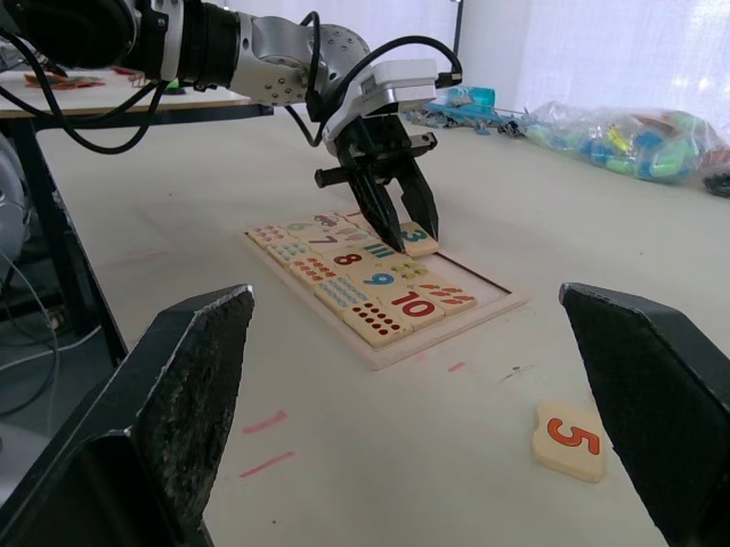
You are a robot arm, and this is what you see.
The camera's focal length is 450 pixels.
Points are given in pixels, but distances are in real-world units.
how far between pixel column 169, row 508 and pixel column 161, row 389
Roughly is fine. about 17 mm
Find the distance between pixel column 249, row 425 and the camera. Roughly is fine. about 192 mm
what is distance of pixel column 169, row 508 to the camera
Roughly is fine. about 61 mm
If I'm looking through this camera, how far away is pixel column 338, row 309? Roughly is fine. about 268 mm
Camera-to-pixel column 708, row 202 range? Roughly is fine. about 496 mm
how far away is pixel column 440, row 383 from the camera in this shot
Roughly is fine. about 220 mm
From the camera, how far is pixel column 205, row 302? Roughly is fine. about 81 mm
What distance separates pixel column 161, row 389 from the camera? Roughly is fine. about 60 mm
